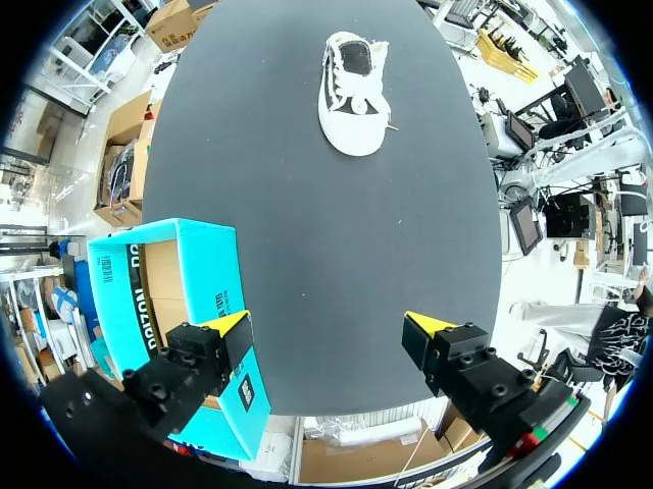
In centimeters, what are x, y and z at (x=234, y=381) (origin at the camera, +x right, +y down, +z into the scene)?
(-11.9, 18.0, 20.9)

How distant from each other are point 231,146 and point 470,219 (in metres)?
0.43

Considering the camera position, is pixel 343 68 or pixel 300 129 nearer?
pixel 343 68

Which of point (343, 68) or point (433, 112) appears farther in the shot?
point (433, 112)

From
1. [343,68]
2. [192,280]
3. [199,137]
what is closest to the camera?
[192,280]

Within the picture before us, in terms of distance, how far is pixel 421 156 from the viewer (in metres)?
0.32

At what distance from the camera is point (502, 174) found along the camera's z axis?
0.94 metres

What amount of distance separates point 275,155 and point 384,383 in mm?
430

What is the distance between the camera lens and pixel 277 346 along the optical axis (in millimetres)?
310

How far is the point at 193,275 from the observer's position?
18.0 cm

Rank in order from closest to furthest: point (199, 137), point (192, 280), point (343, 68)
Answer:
point (192, 280)
point (343, 68)
point (199, 137)

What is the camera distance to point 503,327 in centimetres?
111.9

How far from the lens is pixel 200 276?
0.19m

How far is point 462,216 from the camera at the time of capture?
0.32 m

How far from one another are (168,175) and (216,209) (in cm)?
13.5

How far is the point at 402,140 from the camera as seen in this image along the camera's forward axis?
0.31 metres

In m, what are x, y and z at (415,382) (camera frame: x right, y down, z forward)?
(0.165, 0.273, 0.317)

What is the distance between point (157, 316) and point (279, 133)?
40.4 cm

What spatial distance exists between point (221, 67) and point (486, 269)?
66.6 centimetres

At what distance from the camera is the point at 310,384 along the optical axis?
1.022 ft

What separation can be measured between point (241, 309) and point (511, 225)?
1.15m

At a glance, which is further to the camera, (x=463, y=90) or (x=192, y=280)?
(x=463, y=90)

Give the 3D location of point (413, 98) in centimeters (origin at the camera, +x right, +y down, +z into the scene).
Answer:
(15.7, -26.0, 31.5)
